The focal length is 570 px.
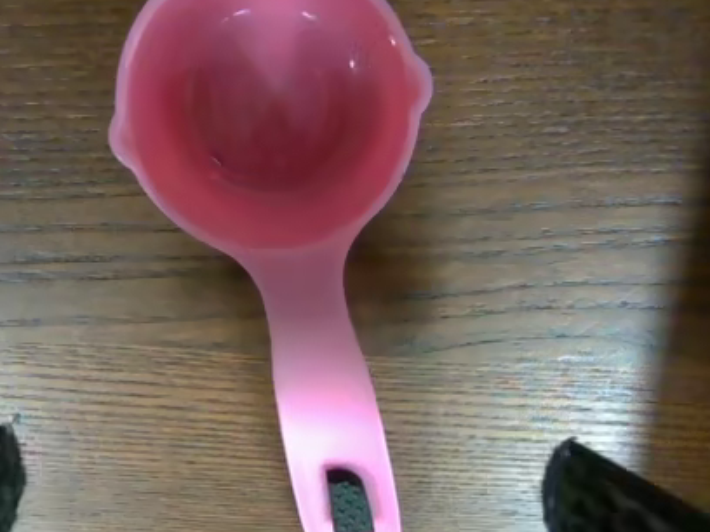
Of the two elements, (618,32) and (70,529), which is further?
(70,529)

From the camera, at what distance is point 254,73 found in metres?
0.105

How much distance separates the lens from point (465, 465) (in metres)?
0.133

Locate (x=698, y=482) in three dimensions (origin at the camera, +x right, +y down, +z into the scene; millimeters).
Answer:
(79, 50, 138)

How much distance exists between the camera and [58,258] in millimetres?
112

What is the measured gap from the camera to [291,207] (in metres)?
0.108

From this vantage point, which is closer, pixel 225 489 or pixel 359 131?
pixel 359 131

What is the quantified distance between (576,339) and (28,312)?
0.118 m

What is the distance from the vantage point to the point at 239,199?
10.7 cm

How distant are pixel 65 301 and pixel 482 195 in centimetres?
9.0

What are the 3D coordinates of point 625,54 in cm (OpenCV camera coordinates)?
(4.9, -3.9, 11.0)

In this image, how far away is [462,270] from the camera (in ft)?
0.391

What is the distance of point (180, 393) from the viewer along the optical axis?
0.123m

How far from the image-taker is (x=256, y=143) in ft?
0.356

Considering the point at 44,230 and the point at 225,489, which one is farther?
the point at 225,489

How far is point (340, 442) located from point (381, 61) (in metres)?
0.079

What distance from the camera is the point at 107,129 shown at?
0.106 m

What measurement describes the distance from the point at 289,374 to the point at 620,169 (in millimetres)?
78

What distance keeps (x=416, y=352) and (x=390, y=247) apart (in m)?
0.024

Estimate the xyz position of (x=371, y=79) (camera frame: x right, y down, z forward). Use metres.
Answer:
(0.003, -0.033, 0.101)

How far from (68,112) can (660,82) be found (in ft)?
0.369
